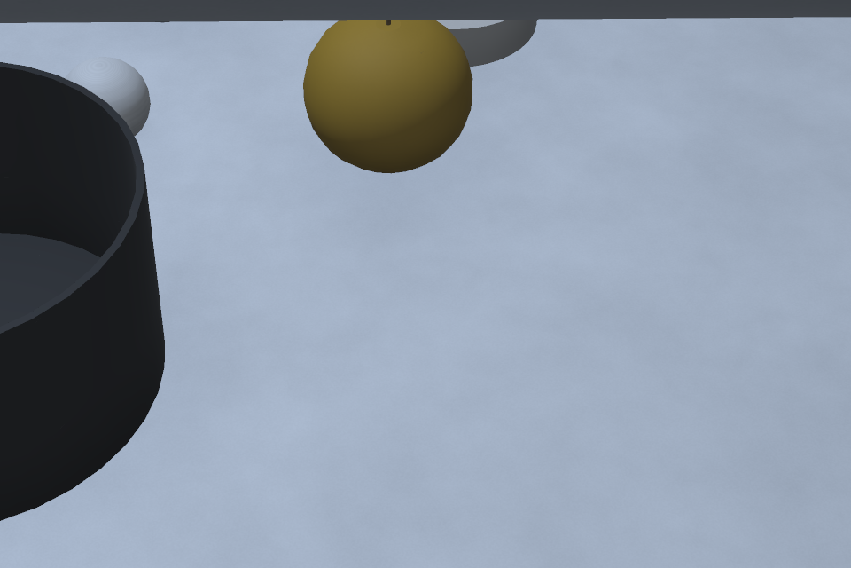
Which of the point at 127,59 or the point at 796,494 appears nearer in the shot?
the point at 796,494

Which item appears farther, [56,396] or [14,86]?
[14,86]

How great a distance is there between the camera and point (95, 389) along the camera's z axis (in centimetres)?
52.9

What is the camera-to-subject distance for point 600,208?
673 millimetres

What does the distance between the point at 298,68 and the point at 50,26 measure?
140mm

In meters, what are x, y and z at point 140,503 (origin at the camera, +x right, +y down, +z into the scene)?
(-0.108, 0.083, 0.545)

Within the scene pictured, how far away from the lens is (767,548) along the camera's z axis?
53.5cm

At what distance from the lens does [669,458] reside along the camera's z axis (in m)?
0.565

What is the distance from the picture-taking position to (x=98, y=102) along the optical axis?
1.864 feet

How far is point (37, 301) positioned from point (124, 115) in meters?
0.107

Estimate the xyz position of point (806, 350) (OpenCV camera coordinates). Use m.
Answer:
(0.162, 0.028, 0.609)

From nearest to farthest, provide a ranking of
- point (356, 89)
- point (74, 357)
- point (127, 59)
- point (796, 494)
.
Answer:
point (74, 357) < point (796, 494) < point (356, 89) < point (127, 59)

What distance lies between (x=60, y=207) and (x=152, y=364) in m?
0.101

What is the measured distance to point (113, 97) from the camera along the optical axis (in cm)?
67.0

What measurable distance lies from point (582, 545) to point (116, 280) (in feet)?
0.647

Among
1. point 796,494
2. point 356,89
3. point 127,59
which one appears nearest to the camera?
point 796,494

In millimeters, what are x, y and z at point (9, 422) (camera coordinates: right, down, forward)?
(-147, 49, 506)

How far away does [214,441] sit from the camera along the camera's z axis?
567mm

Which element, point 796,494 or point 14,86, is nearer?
point 796,494

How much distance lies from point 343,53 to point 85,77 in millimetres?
125

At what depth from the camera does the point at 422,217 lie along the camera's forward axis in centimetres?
66.6

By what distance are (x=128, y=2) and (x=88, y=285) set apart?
0.294 metres

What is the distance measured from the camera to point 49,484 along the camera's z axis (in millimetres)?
539
